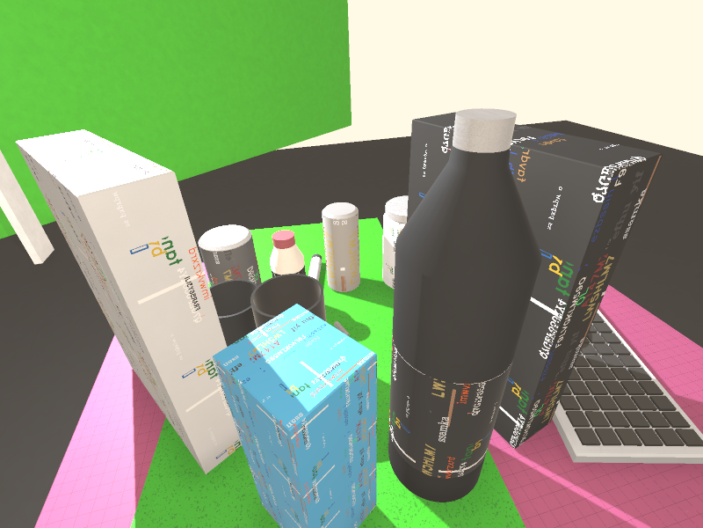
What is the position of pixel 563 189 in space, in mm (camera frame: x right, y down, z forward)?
(137, -48, 237)

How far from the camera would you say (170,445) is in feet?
1.223

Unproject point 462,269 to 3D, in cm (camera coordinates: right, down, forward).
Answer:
(6.0, 0.3, 19.6)

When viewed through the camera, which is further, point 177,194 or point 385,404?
point 385,404

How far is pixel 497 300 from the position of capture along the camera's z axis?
0.201 meters

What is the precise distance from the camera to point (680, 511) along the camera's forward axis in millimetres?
310

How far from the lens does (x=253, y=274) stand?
541 millimetres

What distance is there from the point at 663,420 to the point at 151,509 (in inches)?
19.33

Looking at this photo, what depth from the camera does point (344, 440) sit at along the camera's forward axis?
22.8 centimetres

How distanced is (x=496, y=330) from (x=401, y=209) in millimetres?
325

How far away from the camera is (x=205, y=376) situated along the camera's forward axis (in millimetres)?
304

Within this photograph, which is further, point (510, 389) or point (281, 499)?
point (510, 389)

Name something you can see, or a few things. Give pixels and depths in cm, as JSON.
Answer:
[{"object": "bottle", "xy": [459, 310], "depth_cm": 20.6}, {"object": "can", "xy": [342, 245], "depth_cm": 53.1}, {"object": "box", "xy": [142, 276], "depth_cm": 23.7}]

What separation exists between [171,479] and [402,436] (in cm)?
22.4

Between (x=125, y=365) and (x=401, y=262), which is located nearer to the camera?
(x=401, y=262)

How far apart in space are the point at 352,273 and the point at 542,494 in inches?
13.68

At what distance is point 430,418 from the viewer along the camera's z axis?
26.3 centimetres

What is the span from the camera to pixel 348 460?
0.243 metres
